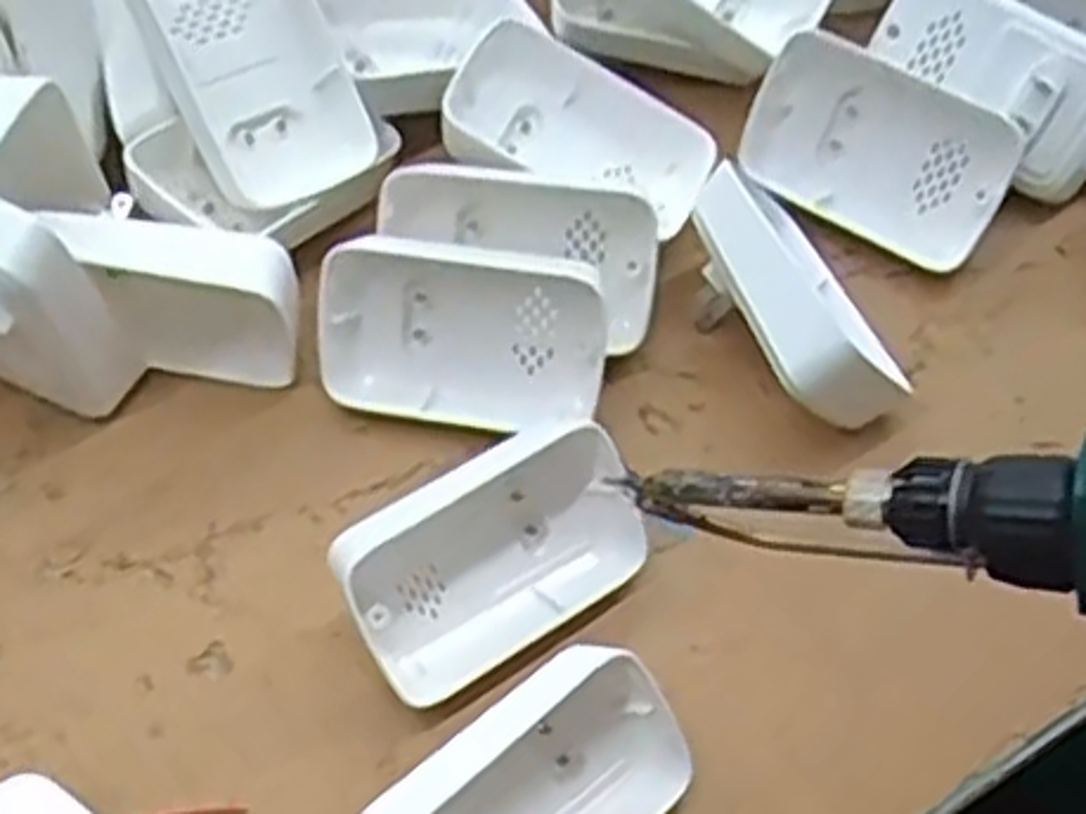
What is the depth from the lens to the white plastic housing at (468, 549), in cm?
42.0
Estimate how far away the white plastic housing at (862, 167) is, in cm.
49.0
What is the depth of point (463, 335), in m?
0.443
